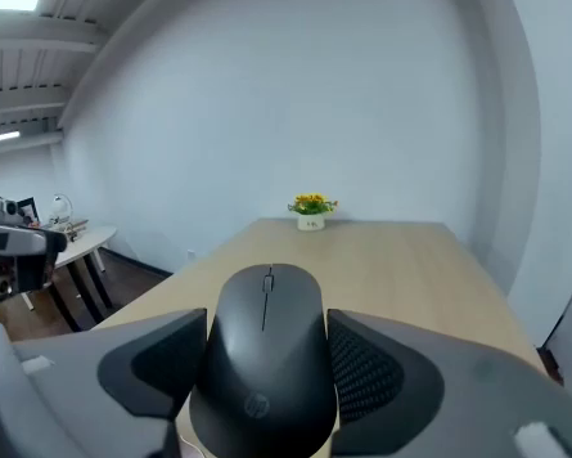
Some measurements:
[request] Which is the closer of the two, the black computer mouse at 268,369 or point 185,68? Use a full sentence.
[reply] The nearer to the camera, of the black computer mouse at 268,369 and point 185,68, is the black computer mouse at 268,369.
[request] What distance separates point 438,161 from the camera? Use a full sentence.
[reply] The depth of point 438,161 is 75.9 centimeters.
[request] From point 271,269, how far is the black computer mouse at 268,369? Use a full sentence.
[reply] distance from point 271,269 to the black computer mouse at 268,369 is roughly 5.0 centimeters
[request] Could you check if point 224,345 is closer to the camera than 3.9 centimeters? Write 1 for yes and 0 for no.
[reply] 0
